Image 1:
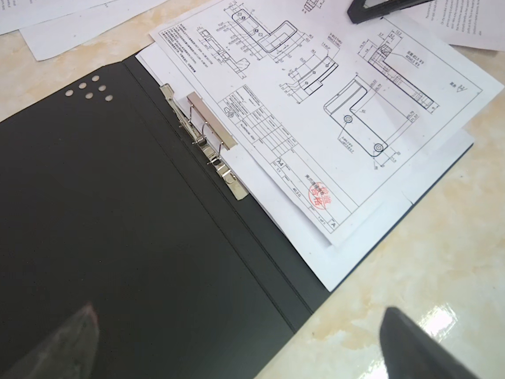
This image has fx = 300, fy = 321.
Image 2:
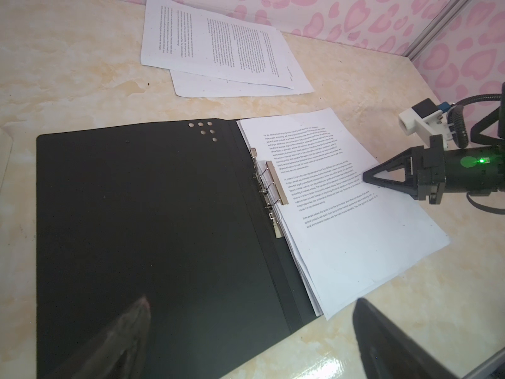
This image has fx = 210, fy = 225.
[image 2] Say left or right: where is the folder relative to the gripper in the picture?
Left

